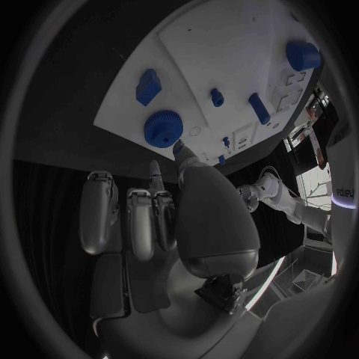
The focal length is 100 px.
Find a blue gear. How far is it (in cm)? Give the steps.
Pixel: (163, 127)
Endpoints: (148, 143), (177, 114)
Size in pixels = √((177 − 148)² + (143 − 114)²) = 41 px
Physical size ≈ 5.5 cm
Depth = focal length × physical size ÷ size in pixels = 100 × 5.5 ÷ 41 = 13.4 cm
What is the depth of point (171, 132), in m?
0.134
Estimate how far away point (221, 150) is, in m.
0.283
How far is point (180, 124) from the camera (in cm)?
13.5
